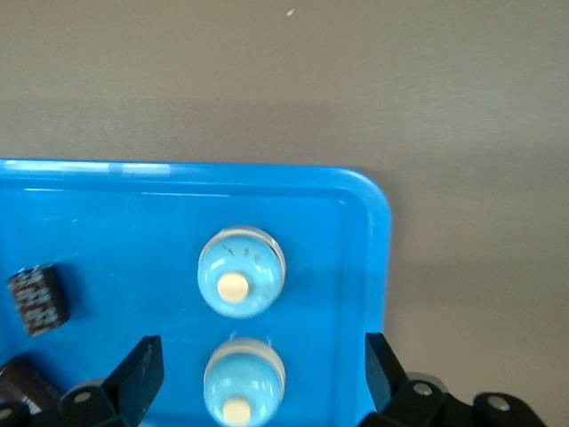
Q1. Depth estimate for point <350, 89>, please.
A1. 23.9 cm

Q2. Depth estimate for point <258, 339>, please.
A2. 27.5 cm

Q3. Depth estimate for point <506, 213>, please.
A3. 24.8 cm

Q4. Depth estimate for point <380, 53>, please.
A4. 23.3 cm

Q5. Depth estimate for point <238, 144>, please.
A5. 25.0 cm

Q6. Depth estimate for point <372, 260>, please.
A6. 22.8 cm

